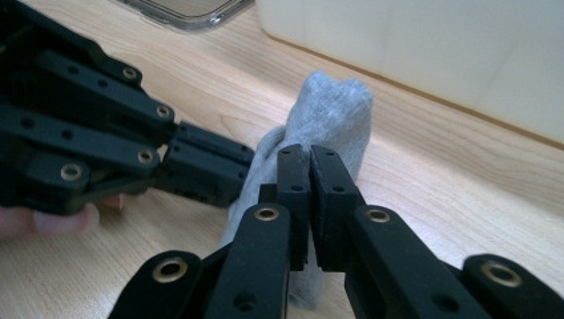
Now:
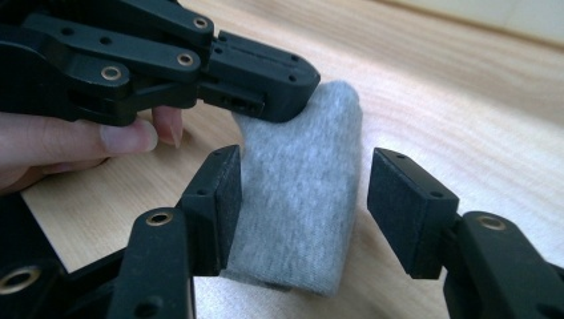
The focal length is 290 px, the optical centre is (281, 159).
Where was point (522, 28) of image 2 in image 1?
[489, 112]
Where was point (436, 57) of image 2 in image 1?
[418, 130]
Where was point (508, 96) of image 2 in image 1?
[483, 171]
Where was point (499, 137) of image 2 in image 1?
[479, 210]
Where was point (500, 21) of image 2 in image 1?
[471, 104]
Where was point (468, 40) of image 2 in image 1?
[445, 116]
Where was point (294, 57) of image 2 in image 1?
moved
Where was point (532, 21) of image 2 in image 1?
[497, 108]
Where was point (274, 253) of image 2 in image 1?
out of view
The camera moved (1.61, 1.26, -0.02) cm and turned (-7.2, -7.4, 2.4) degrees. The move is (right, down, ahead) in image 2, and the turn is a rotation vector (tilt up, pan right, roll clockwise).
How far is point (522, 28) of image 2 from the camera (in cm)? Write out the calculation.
In image 1: (489, 112)
Lens distortion: small
With the camera's turn undone = (489, 112) rotated by (7.2, 7.4, -2.4) degrees = (557, 55)
Parallax in x = 557 - 522 = 35 px
Pixels from centre = 557 - 281 = 276 px
Depth = (focal length * move right - pixels from centre * move ahead) / parallax = (290 * 1.61 - 276 * (-0.02)) / 35 = (466.9 - (-5.52)) / 35 = 472.42 / 35 = 13.5 cm
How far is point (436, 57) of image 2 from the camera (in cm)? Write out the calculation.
In image 1: (418, 130)
Lens distortion: small
With the camera's turn undone = (418, 130) rotated by (7.2, 7.4, -2.4) degrees = (469, 82)
Parallax in x = 469 - 436 = 33 px
Pixels from centre = 469 - 281 = 188 px
Depth = (focal length * move right - pixels from centre * move ahead) / parallax = (290 * 1.61 - 188 * (-0.02)) / 33 = (466.9 - (-3.76)) / 33 = 470.66 / 33 = 14.3 cm
